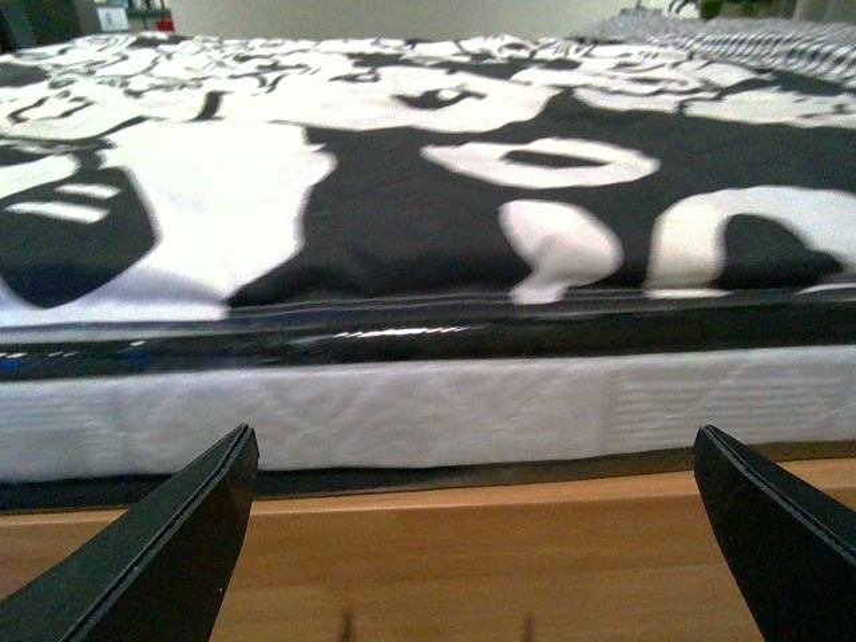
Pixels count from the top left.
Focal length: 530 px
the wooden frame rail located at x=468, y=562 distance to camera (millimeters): 216
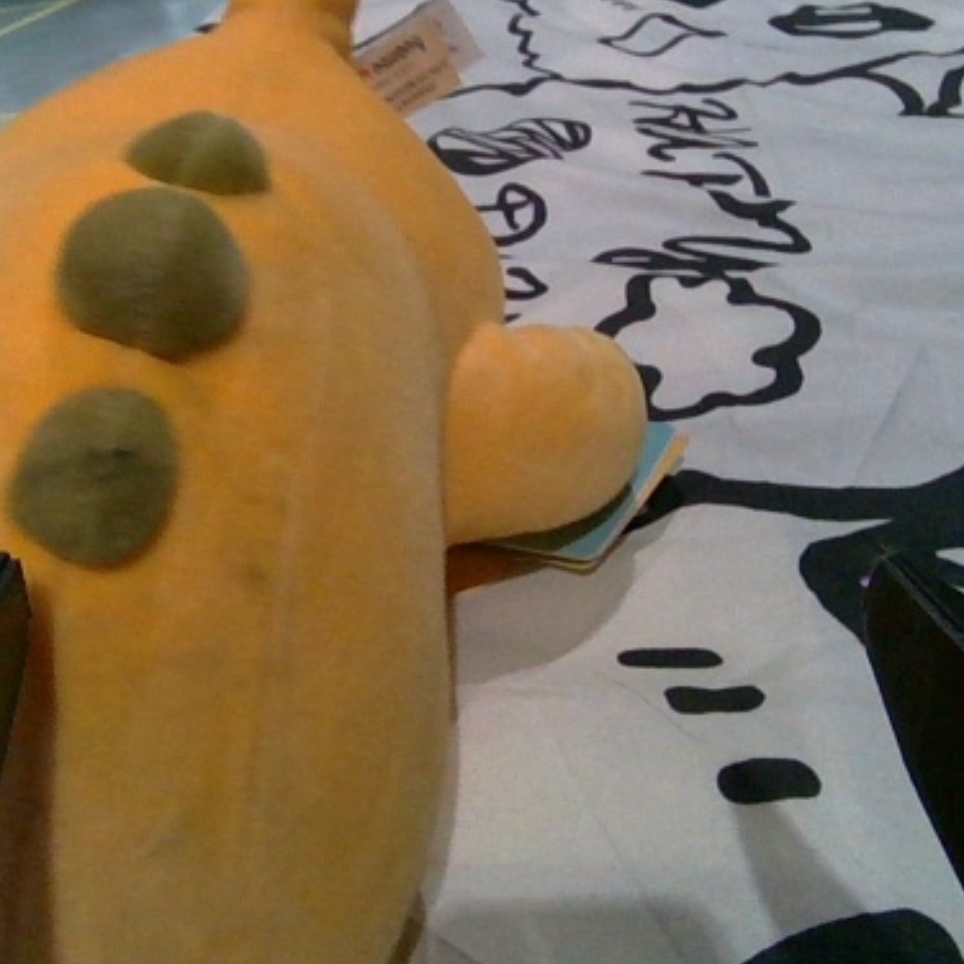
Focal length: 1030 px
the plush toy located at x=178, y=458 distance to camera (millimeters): 113
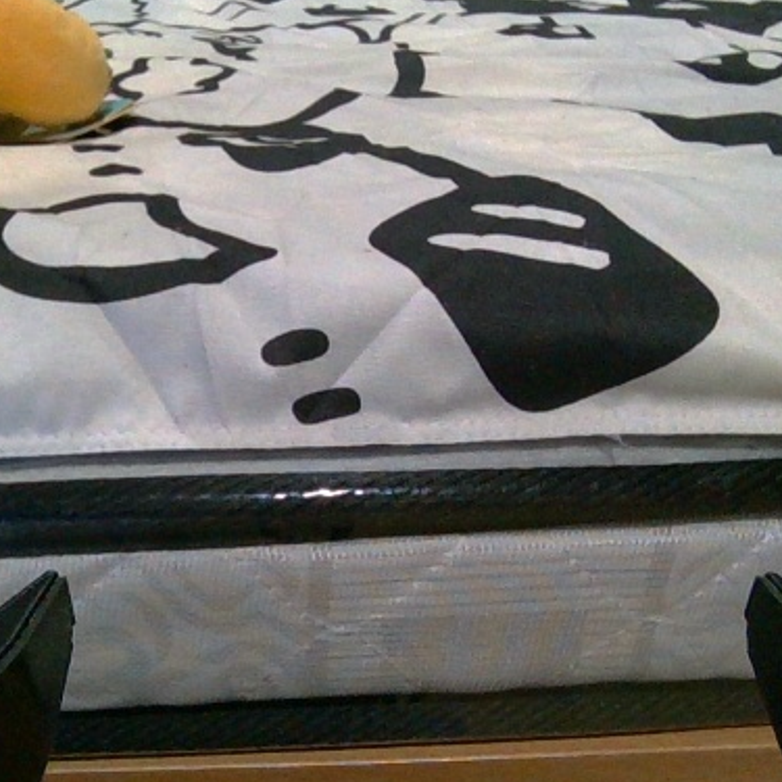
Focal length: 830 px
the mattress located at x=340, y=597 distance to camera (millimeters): 202
